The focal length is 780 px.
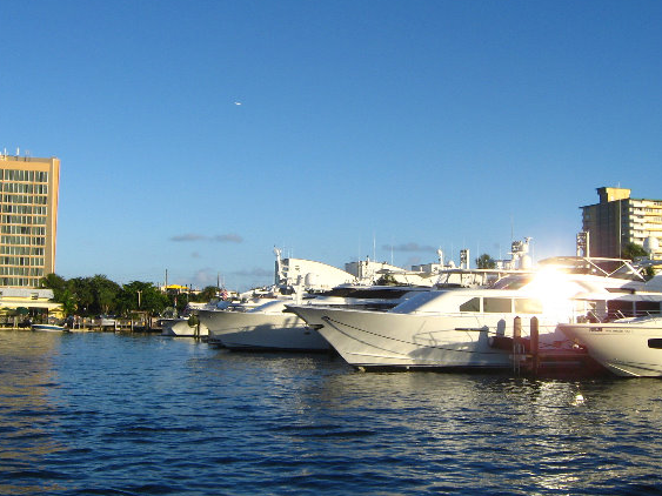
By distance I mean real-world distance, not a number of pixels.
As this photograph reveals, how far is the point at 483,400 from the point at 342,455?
9.64m

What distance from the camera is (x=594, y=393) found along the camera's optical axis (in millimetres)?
27434

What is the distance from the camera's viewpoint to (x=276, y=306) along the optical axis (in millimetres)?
53792

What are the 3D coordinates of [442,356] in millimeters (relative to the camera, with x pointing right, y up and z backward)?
(4799, -4668, -33679)

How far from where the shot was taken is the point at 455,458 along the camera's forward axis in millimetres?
16635

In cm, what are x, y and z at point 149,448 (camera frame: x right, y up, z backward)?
(-406, -451, -1797)

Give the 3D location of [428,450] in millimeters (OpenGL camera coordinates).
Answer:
(2161, -4479, -17419)

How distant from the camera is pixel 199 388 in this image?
99.3 ft

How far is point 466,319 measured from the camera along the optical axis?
33746 millimetres

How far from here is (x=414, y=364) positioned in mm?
33733

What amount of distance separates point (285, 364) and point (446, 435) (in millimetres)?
22645

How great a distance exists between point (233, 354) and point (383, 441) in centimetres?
3444

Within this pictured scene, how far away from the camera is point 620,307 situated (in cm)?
3730

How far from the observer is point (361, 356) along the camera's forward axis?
111ft

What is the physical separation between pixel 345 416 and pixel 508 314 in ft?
47.1

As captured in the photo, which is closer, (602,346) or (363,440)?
(363,440)

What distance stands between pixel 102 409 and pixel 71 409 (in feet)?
3.04

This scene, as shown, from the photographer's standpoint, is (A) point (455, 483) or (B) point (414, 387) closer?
(A) point (455, 483)

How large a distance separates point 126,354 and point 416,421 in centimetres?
3801

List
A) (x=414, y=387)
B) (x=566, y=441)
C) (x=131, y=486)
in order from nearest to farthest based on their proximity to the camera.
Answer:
(x=131, y=486) < (x=566, y=441) < (x=414, y=387)

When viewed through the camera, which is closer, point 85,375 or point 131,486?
point 131,486

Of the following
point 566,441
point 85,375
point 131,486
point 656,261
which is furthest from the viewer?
point 656,261

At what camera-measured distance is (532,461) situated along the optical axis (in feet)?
54.1
